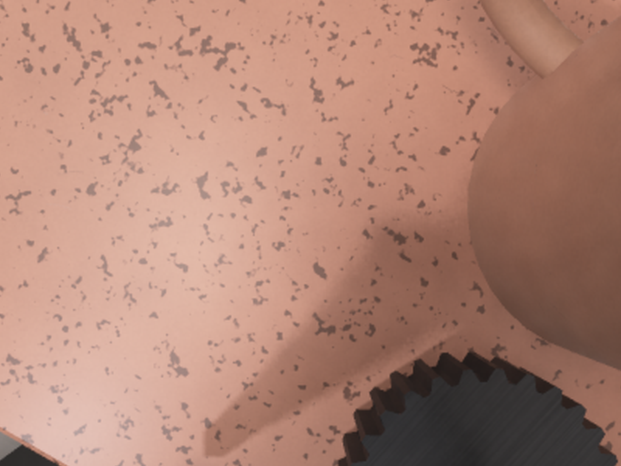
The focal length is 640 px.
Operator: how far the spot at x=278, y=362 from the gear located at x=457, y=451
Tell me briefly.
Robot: 4.7 centimetres
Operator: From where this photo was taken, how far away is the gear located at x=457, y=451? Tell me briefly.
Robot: The gear located at x=457, y=451 sits about 13.5 centimetres away.
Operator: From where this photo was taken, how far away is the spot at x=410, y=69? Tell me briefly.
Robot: Close to 15.8 centimetres.
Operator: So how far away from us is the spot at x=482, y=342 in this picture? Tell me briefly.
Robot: Close to 15.8 centimetres.
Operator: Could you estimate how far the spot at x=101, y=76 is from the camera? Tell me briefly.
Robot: It's about 15.7 centimetres away.
